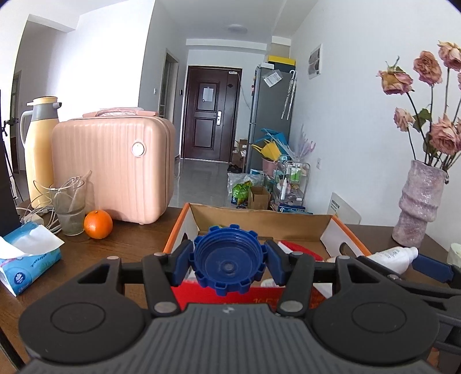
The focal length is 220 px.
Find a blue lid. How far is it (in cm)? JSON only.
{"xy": [228, 257], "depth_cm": 14.6}
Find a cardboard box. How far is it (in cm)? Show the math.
Position in the image: (260, 198)
Edge pixels: (248, 197), (270, 198)
Size in the image = √((270 − 248)² + (198 − 197)²) = 22 px
Physical size ≈ 22.5 cm
Depth = focal length × physical size ÷ size in the image = 220 × 22.5 ÷ 22 = 225.0 cm
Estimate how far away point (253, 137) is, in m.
2.862
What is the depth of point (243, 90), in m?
4.194
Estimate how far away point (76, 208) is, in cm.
37.4
